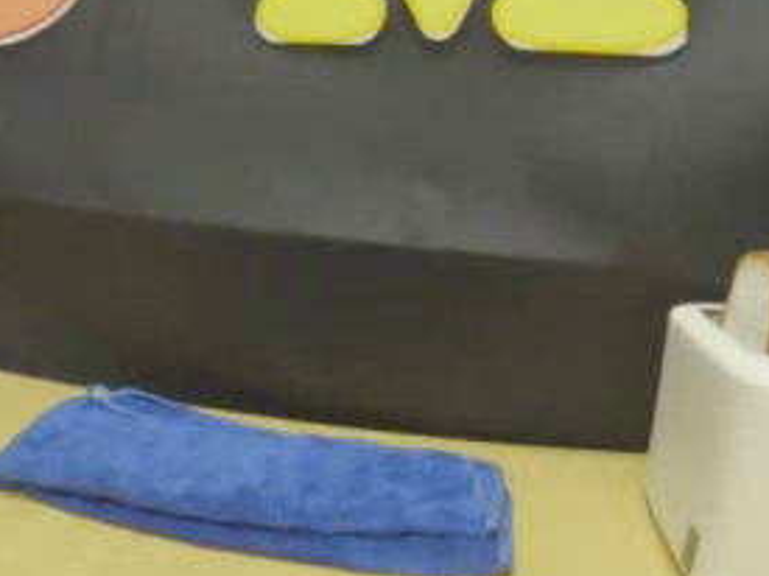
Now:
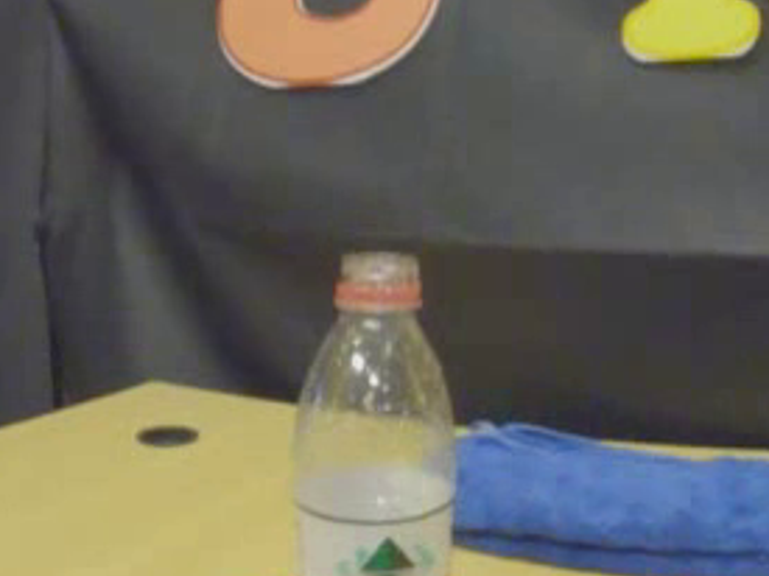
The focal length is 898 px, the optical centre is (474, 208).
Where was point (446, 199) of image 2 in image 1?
[77, 164]
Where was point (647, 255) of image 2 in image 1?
[251, 234]
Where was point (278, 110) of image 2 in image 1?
out of view
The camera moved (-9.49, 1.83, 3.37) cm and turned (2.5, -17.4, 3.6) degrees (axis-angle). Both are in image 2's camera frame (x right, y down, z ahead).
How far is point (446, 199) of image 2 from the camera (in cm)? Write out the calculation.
In image 1: (77, 164)
Lens distortion: too large to triangulate
Depth ≈ 80.0 cm
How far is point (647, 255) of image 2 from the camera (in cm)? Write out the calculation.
In image 1: (251, 234)
Lens distortion: too large to triangulate
Depth ≈ 70.5 cm
